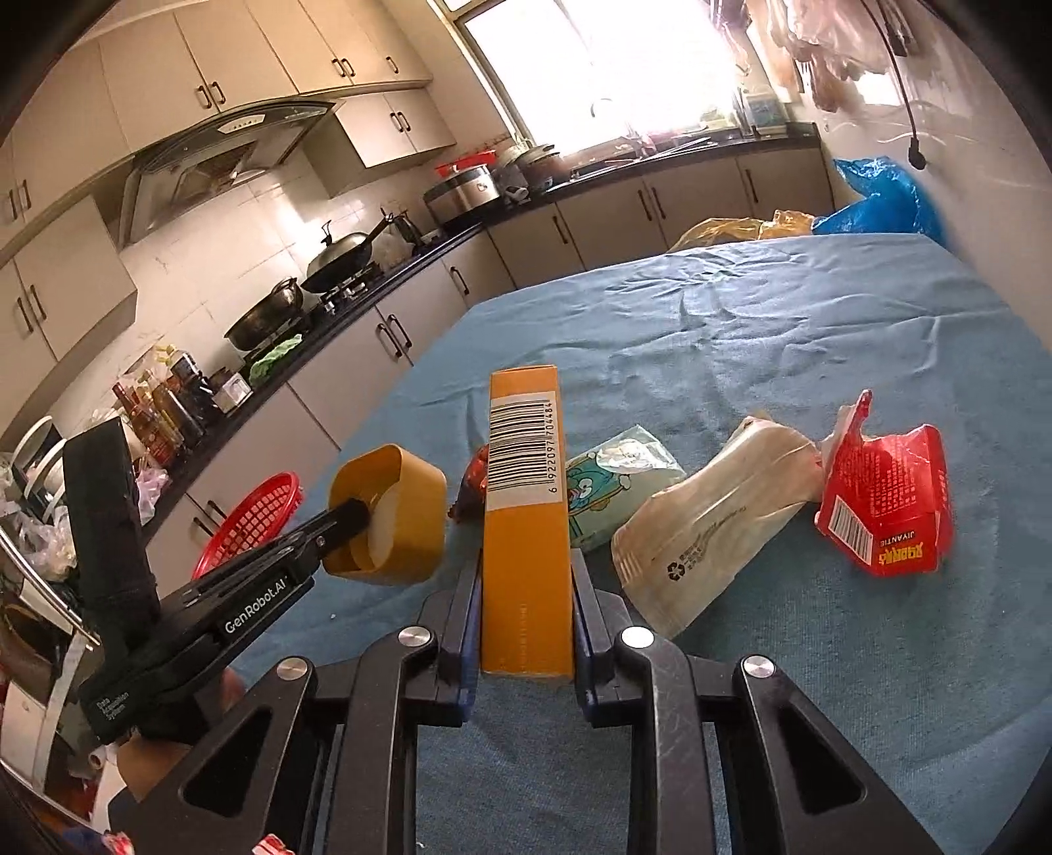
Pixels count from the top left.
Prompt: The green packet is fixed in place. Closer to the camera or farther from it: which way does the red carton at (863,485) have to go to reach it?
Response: farther

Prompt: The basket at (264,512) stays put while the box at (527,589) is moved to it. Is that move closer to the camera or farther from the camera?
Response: farther

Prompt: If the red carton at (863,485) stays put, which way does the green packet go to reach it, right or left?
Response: right

